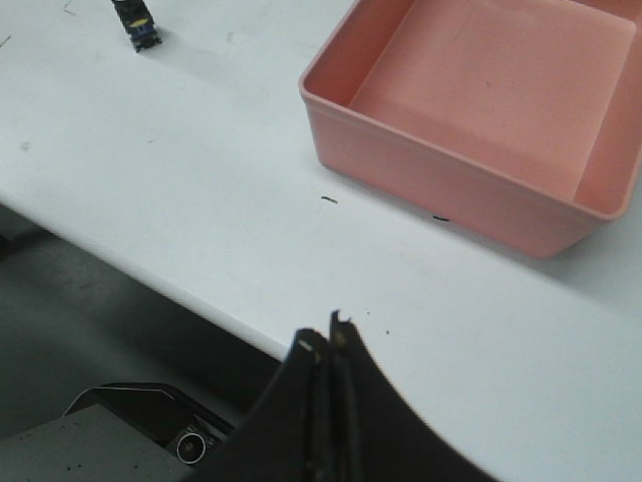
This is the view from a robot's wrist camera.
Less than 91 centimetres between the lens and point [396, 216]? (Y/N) Y
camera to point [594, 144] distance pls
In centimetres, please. The z-distance from the camera to point [594, 144] is 45.5 centimetres.
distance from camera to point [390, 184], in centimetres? Point [390, 184] is at a depth of 42.3 centimetres.
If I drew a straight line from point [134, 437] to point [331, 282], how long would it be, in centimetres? The distance separating point [134, 437] and point [331, 282] is roughly 48.4 centimetres.
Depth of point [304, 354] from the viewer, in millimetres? In this image, the depth of point [304, 354] is roughly 97 millimetres.
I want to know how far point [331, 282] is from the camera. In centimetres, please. The range from the camera to point [331, 282] is 41.0 centimetres.
